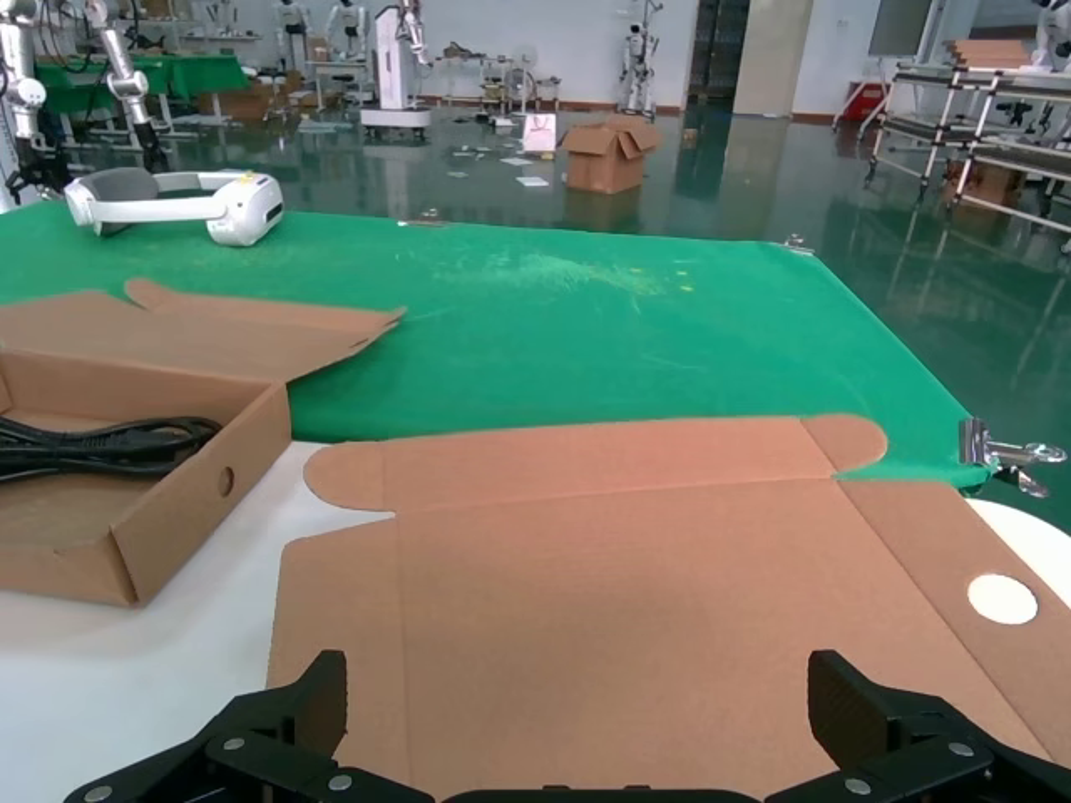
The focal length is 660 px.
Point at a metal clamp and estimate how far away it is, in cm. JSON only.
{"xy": [1004, 449], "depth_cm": 50.2}
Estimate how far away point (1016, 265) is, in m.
3.191
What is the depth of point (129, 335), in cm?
55.6
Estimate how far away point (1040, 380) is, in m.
2.262
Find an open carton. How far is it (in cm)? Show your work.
Position in the image: (606, 154)
Endpoints: (566, 153), (650, 153)
Apparent size = 650 - 566 = 84 px
True size ≈ 49.3 cm
Distance from the camera = focal length * true size / apparent size = 660 * 49.3 / 84 = 387.4 cm
